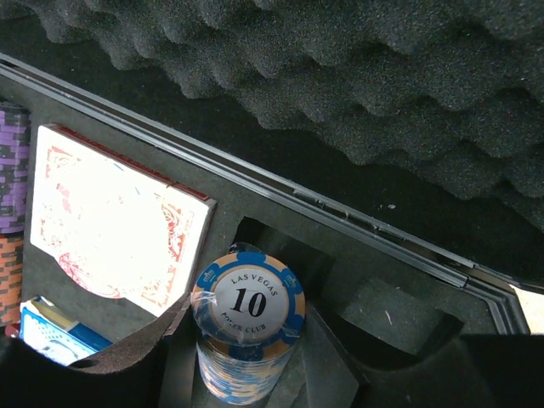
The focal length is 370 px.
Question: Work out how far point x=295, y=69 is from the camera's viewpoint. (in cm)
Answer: 10.8 centimeters

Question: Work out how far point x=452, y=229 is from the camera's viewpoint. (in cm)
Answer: 12.2 centimeters

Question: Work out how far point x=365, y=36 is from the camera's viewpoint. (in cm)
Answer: 8.7 centimeters

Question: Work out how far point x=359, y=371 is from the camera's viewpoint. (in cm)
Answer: 6.9 centimeters

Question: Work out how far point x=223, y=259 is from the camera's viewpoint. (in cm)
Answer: 13.0 centimeters

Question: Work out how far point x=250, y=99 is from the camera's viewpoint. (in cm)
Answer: 12.8 centimeters

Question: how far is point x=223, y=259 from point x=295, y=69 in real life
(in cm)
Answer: 6.7 centimeters

